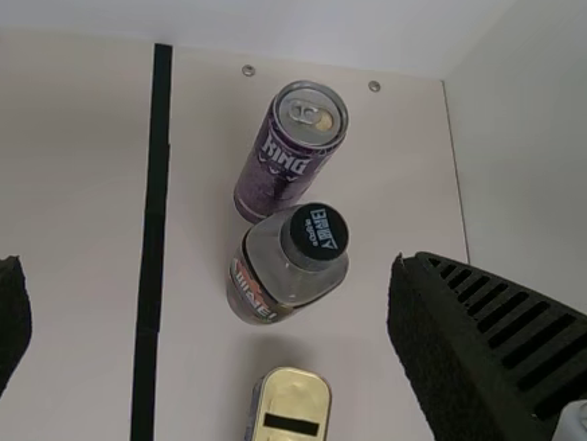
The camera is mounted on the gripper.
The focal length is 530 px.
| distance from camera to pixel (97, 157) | 47 centimetres |
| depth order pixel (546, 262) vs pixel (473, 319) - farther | pixel (546, 262) |
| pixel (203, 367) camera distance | 44 centimetres |
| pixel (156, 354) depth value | 43 centimetres |
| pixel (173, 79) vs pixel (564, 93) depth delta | 8 centimetres |
